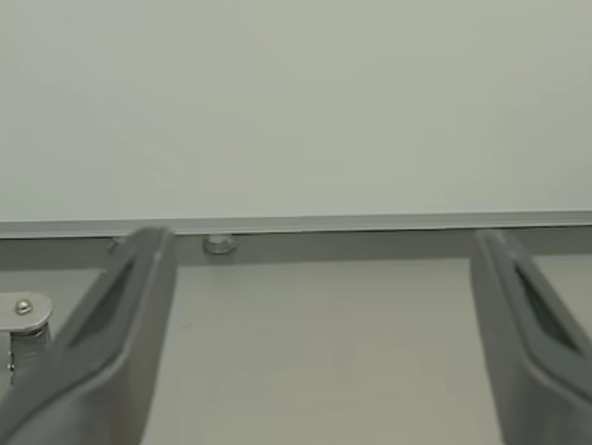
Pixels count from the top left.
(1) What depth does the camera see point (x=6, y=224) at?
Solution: Close to 79.2 centimeters.
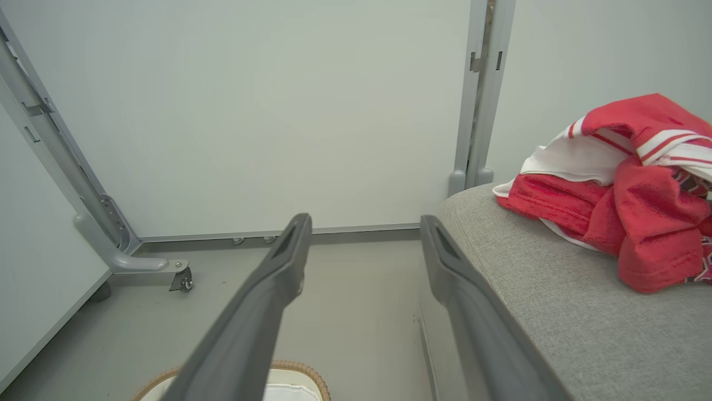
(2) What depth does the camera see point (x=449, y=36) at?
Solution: Close to 54.5 centimeters.
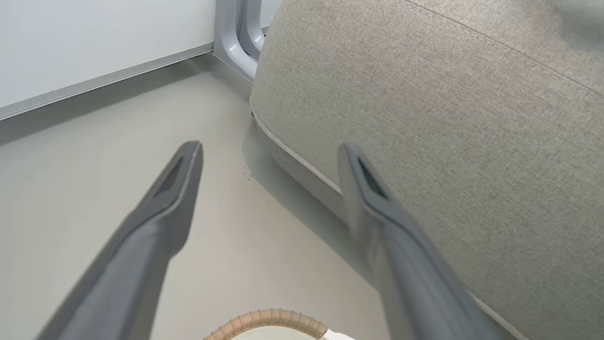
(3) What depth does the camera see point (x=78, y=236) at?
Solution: Close to 42.4 centimeters.
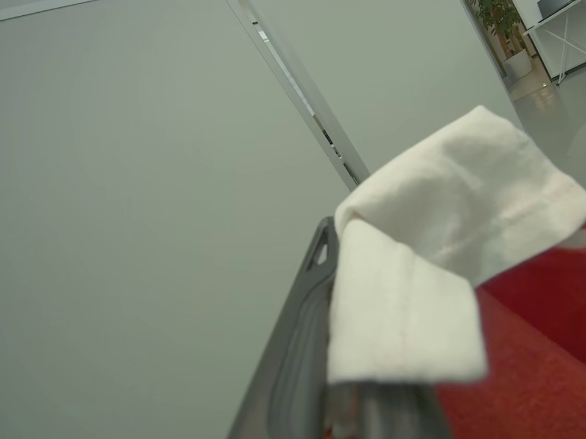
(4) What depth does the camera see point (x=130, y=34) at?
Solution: Close to 56.5 centimeters.
